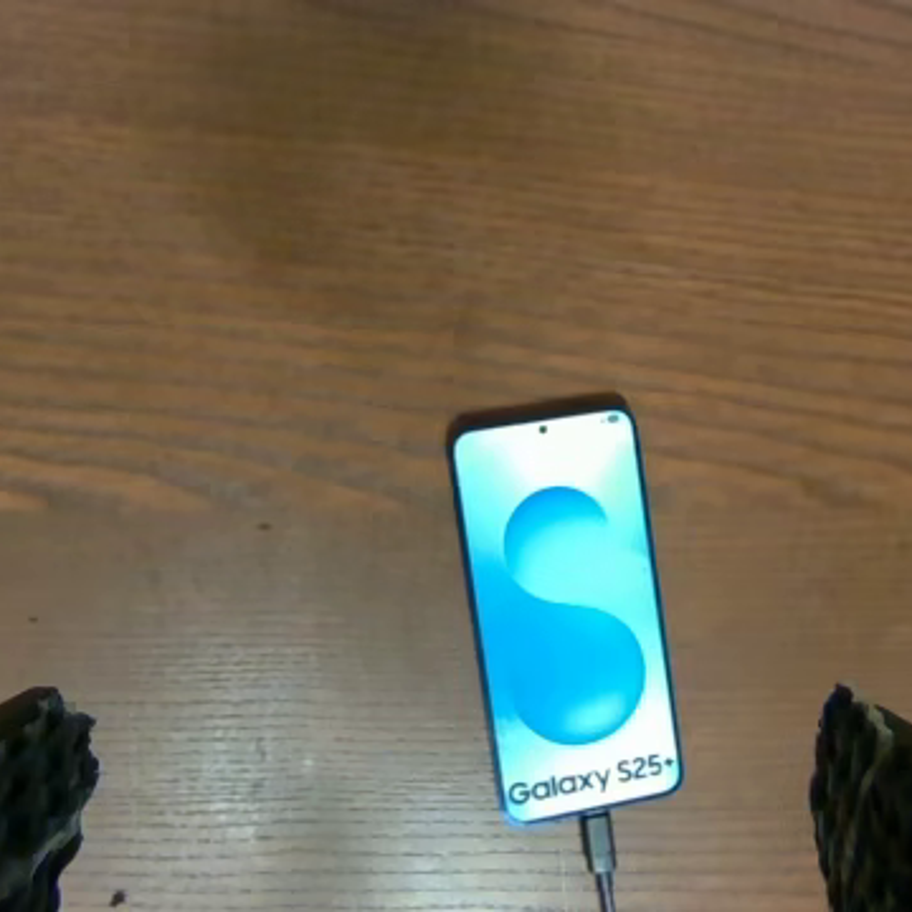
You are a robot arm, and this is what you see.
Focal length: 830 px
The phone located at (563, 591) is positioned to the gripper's right.
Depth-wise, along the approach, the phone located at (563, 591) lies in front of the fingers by 0.194 m.
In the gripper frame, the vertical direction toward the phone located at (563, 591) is down.
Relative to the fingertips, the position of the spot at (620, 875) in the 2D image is lower.
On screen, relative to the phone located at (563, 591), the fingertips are lower.
